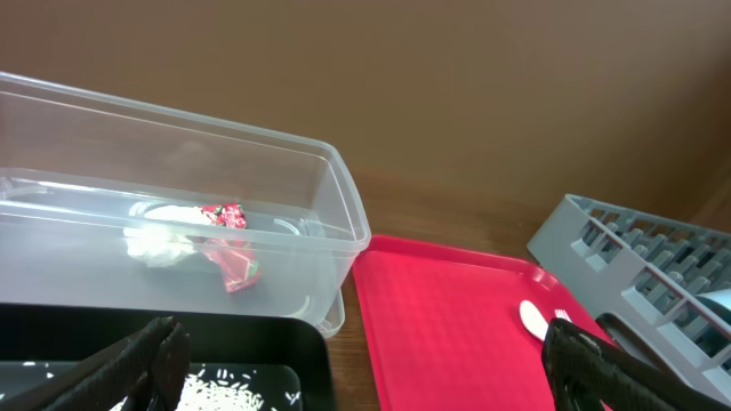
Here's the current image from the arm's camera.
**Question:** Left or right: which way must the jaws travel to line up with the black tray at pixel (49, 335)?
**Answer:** left

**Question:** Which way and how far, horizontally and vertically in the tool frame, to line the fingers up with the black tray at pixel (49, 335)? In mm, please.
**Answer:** left: 188 mm and down: 93 mm

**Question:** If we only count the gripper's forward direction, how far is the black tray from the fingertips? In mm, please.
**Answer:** 92 mm

